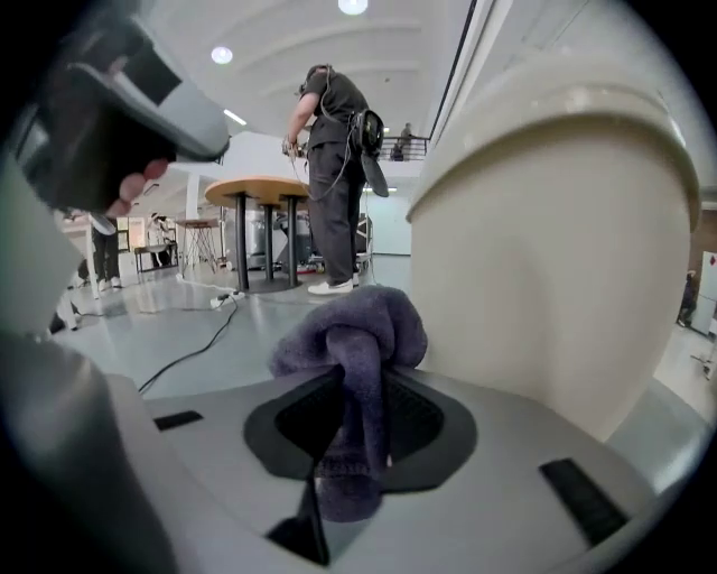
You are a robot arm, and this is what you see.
Distance from camera: which is greater, the surface at column 385, row 316 or the surface at column 225, row 156?
Answer: The surface at column 225, row 156.
From the camera's viewpoint, is the surface at column 244, row 144 closer in than the surface at column 261, row 223?
Answer: No.
Could you tell me how far apart the surface at column 396, row 281 and the surface at column 402, row 353 really are? Roughly is fine.
Answer: 1.5m.
The surface at column 396, row 281 or the surface at column 402, row 353: which one is farther away from the camera?
Answer: The surface at column 396, row 281.
quick q: the surface at column 306, row 327 under 0.25m from the cam?
Answer: Yes.
What distance is there between the surface at column 261, row 223 and the surface at column 225, row 156? Roughly is fine.
Answer: 3.8m.
